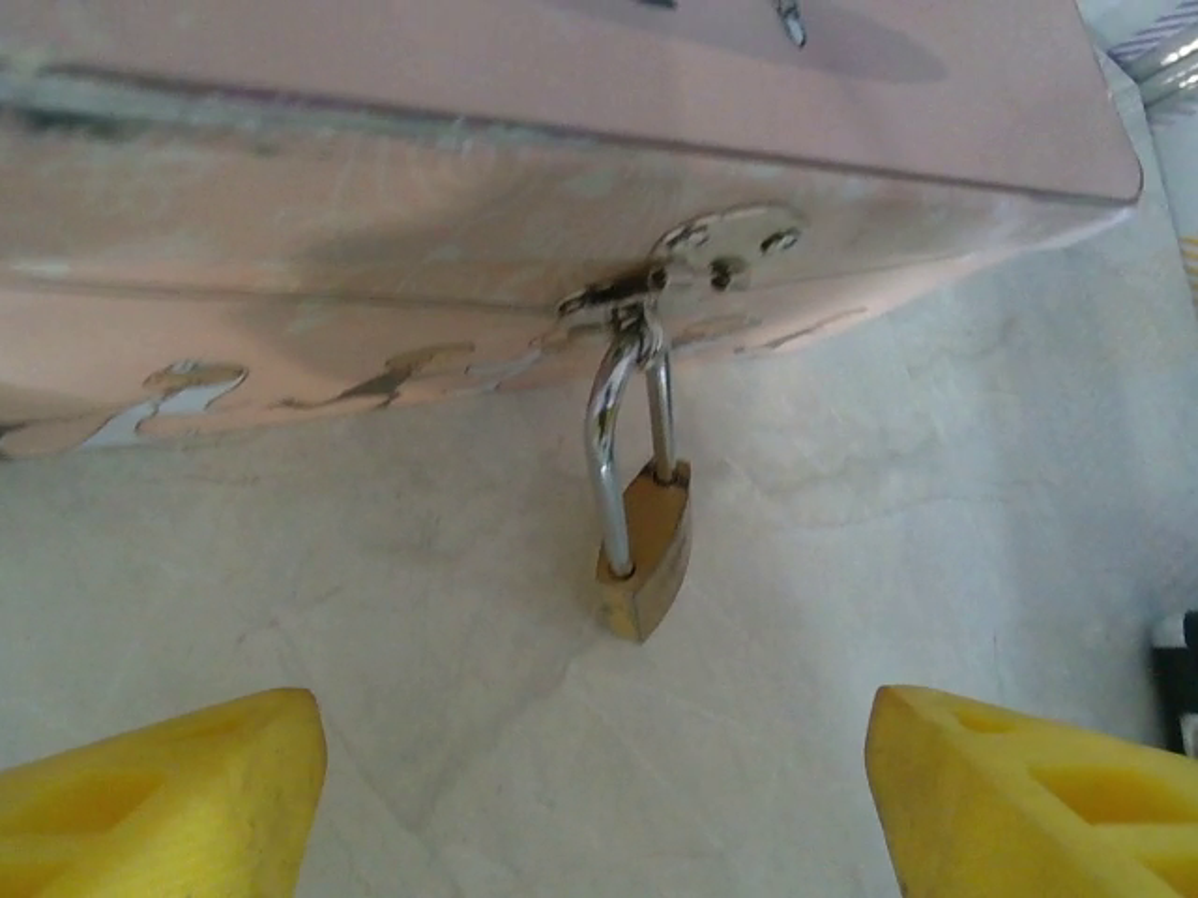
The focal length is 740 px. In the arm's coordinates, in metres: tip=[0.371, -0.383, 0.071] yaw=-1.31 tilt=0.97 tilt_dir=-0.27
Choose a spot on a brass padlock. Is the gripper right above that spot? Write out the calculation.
Brass padlock: pixel (646, 522)
Where the gripper would land: (433, 724)
Gap right in the image ~ 0.030 m
Gap up in the image ~ 0.035 m
Image right, in the arm's axes = (cos(yaw), sin(yaw)) = (cos(-1.31), sin(-1.31)) = (0.258, -0.966)
Image up, in the arm's axes = (-sin(yaw), cos(yaw)) = (0.966, 0.258)
Move = gap right * image right + gap up * image up = 0.030 * (0.258, -0.966) + 0.035 * (0.966, 0.258) = (0.042, -0.020) m
Goal = tip + move = (0.371, -0.383) + (0.042, -0.020) = (0.413, -0.403) m
Distance to move = sqrt(0.042**2 + (-0.020)**2) = 0.047 m
Lined up (within 0.02 m)? 0.047 >= 0.02, so no
